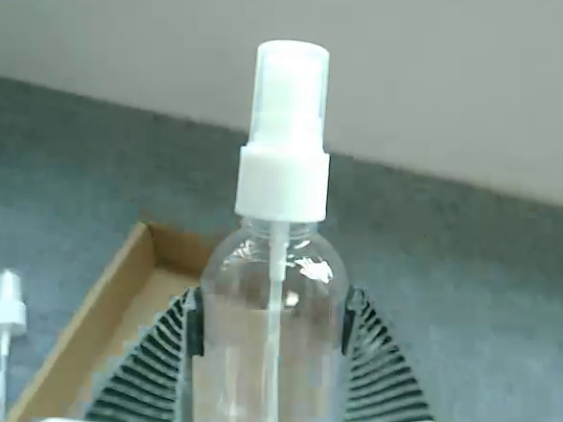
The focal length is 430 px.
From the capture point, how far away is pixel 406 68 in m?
0.361

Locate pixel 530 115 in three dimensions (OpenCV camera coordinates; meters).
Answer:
(0.209, -0.080, 0.362)

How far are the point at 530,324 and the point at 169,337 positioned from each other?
312 millimetres

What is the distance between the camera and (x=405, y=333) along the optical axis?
313 mm

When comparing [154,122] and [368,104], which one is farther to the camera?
[154,122]

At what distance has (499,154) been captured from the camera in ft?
1.299

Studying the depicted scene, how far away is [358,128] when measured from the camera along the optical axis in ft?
1.358

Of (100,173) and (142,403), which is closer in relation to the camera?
(142,403)

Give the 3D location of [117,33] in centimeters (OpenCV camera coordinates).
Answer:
(-15.2, -16.5, 40.8)

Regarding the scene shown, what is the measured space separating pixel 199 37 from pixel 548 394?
391mm

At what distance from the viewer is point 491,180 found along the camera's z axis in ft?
1.366

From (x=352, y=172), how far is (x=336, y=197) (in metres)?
0.039

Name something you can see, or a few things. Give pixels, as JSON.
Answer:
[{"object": "clear capped bottle", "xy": [274, 274]}]

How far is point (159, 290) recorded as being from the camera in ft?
1.065

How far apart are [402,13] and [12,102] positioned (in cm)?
39.8

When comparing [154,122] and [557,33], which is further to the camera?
[154,122]

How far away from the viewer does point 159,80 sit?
0.434m

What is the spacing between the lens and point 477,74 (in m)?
0.349
